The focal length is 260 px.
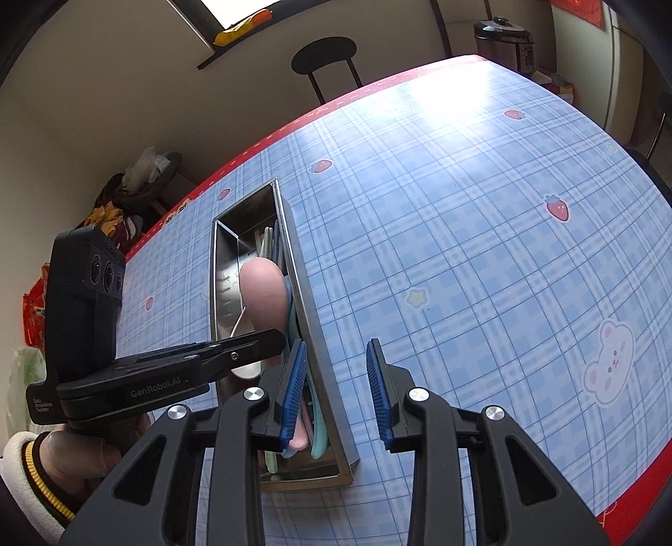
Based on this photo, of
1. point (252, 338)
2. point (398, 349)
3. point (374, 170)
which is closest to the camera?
point (252, 338)

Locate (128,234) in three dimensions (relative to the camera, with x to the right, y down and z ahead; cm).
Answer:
(-71.6, -15.6, 68.0)

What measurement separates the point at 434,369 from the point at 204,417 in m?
0.149

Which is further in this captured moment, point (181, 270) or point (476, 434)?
point (181, 270)

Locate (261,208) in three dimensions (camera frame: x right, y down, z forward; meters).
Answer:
(-0.085, -0.082, 0.287)

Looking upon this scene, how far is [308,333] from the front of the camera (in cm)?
16.9

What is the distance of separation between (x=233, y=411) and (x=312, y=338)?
103mm

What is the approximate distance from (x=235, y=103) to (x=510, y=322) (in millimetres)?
1184

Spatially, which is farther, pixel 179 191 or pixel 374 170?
pixel 179 191

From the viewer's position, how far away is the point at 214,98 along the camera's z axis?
31.50 inches

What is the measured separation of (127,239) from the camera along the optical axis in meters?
0.670

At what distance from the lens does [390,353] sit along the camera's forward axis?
0.181 meters

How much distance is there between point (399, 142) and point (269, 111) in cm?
95.2

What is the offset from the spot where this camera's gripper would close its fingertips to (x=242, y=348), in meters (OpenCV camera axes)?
(-0.056, 0.005, 0.014)

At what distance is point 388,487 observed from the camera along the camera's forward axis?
13.7 cm

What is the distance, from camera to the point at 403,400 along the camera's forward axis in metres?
0.078

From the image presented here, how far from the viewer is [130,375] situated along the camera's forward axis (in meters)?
0.077

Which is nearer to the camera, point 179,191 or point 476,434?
point 476,434

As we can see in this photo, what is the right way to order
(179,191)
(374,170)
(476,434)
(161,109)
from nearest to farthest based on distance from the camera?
(476,434)
(374,170)
(161,109)
(179,191)

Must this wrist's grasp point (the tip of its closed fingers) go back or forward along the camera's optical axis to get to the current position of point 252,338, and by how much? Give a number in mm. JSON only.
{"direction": "forward", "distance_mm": 25}

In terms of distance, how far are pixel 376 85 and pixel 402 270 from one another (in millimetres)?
372

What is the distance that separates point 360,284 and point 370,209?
0.078 m

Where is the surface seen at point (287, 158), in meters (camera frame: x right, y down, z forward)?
(-0.068, -0.176, 0.345)

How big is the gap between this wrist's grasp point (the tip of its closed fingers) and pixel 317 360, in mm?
36

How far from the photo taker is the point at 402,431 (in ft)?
0.216

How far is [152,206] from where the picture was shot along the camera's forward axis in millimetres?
863

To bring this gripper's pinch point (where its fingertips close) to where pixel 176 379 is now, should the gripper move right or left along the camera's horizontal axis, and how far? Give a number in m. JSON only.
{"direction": "left", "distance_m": 0.072}
